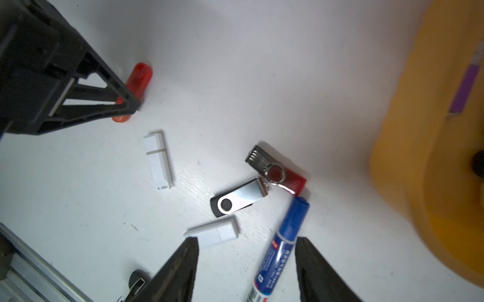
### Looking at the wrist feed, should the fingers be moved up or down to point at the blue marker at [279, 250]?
down

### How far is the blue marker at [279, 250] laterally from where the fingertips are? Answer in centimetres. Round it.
3 cm right

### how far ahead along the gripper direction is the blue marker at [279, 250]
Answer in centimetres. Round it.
3 cm

